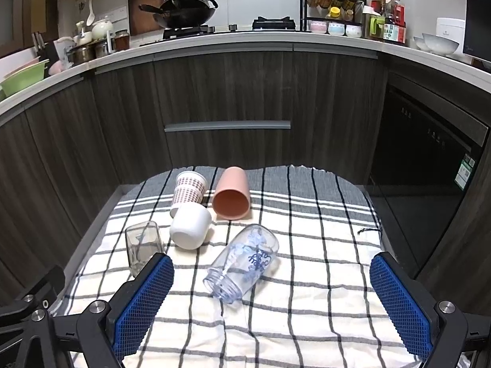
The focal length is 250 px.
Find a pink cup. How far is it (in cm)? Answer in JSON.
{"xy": [231, 199], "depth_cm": 50.2}
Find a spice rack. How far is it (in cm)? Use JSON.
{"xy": [332, 8], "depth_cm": 102.3}
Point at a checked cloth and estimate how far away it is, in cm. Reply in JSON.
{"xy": [288, 330], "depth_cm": 30.5}
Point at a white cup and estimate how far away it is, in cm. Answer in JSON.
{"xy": [189, 226], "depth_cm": 39.9}
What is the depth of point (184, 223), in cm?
40.2
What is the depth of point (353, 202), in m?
0.54
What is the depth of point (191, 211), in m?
0.42
